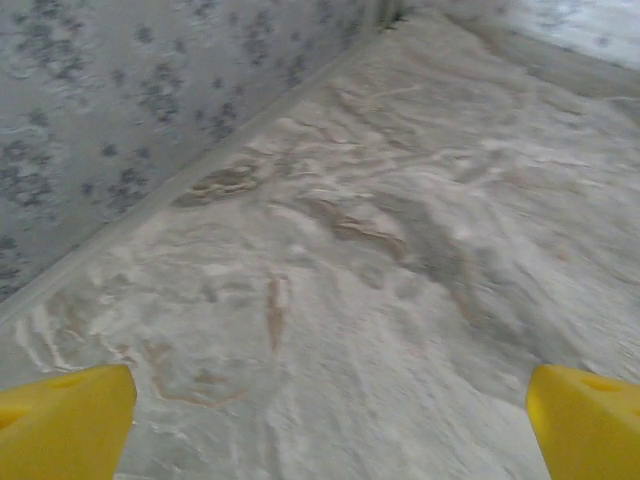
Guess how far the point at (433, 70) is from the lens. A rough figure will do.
approximately 40 centimeters
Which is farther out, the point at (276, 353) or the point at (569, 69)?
the point at (569, 69)
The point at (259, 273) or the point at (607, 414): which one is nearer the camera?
the point at (607, 414)
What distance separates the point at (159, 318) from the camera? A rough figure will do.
approximately 22 centimeters
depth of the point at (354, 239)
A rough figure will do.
approximately 26 centimeters
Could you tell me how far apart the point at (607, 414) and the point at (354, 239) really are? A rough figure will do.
approximately 20 centimeters
